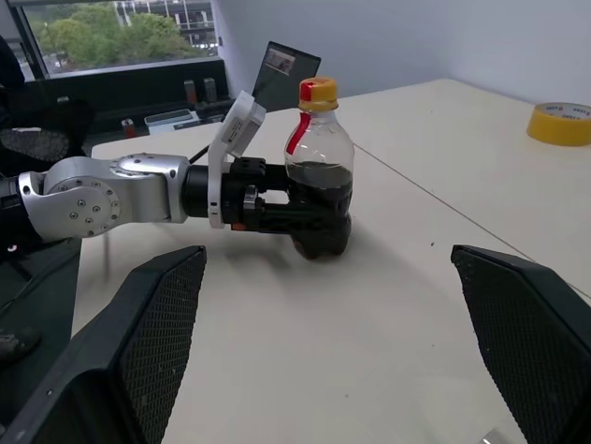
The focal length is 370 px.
Input: Find the depth of the bottle at (321, 174).
Output: 29.8 cm
Input: Find the depth of the spot at pixel (129, 184).
Output: 29.1 cm
Input: Find the depth of the spot at pixel (387, 251).
Output: 35.5 cm
Input: Find the depth of the spot at pixel (548, 401).
Output: 6.6 cm
Input: Find the depth of the spot at pixel (337, 140).
Output: 29.7 cm
Input: Find the depth of the spot at pixel (559, 158).
Output: 49.9 cm
Input: need distance the bottle at (321, 174) to the spot at pixel (577, 162)
Output: 40.0 cm
Input: How far off is the spot at pixel (271, 228) from whoever took this picture?
Output: 31.5 cm
